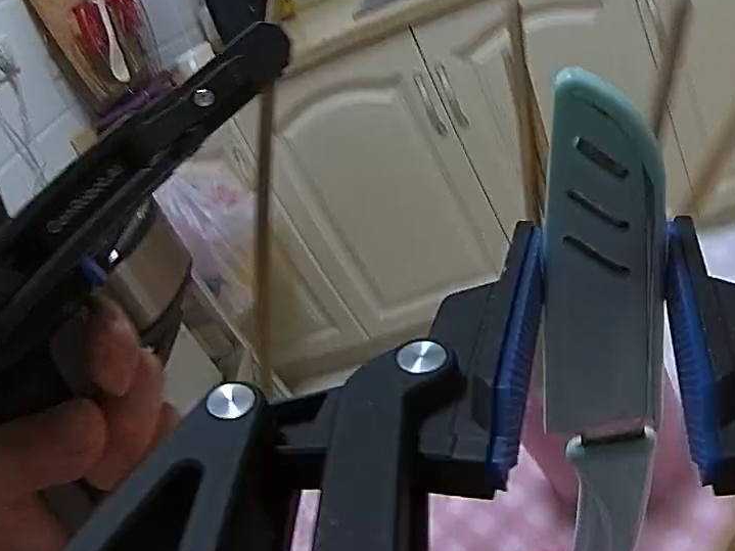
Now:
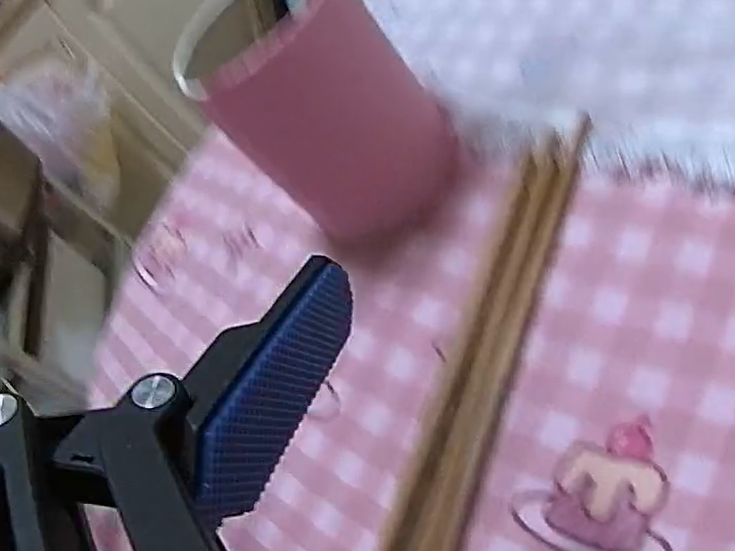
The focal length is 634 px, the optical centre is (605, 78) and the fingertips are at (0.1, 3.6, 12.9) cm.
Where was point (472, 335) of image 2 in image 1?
out of view
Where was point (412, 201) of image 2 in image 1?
[645, 490]
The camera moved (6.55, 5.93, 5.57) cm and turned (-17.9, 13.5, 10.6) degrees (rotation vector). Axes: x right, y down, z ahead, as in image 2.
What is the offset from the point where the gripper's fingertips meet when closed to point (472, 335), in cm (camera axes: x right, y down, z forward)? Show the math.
Same point in image 1: out of view, so can't triangulate
Depth: about 21.2 cm
Right of the camera: about -4.8 cm
Down from the camera: about 9.3 cm
Offset = (right, down, depth) - fingertips = (-4.8, 9.3, 21.2) - (0.1, 3.6, 12.9) = (-4.9, 5.7, 8.3) cm
Would closing now pinch that exact spot? no
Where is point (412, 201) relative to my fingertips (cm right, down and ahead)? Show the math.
Same point in image 1: (645, 490)
Lens distortion: too large to triangulate
Depth: about 25.8 cm
Right of the camera: about -8.2 cm
Down from the camera: about 5.3 cm
Offset = (right, down, depth) - fingertips = (-8.2, 5.3, 25.8) - (0.1, 3.6, 12.9) = (-8.3, 1.7, 12.9) cm
Would closing now pinch that exact spot? no
